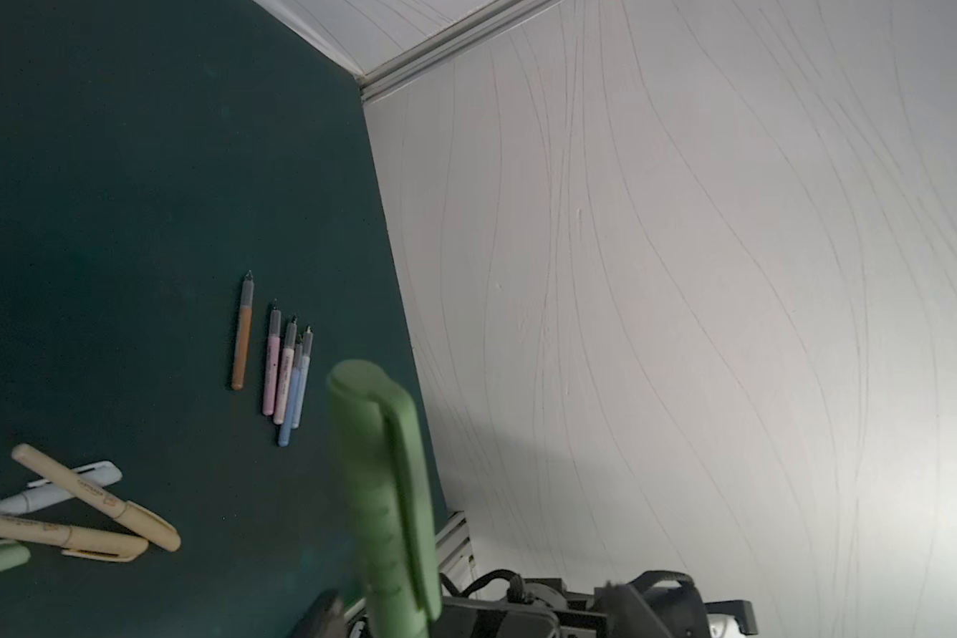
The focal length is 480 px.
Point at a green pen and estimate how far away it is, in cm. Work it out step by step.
Pixel: (402, 544)
Opposite edges: (362, 581), (437, 568)
Span in pixels = √((437 − 362)² + (581 − 568)²) = 76 px
Real span ≈ 1.3 cm
Distance = focal length × real span ÷ span in pixels = 480 × 1.3 ÷ 76 = 8.2 cm
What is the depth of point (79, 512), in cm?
34.1
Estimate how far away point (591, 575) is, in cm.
75.1
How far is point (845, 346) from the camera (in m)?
0.619
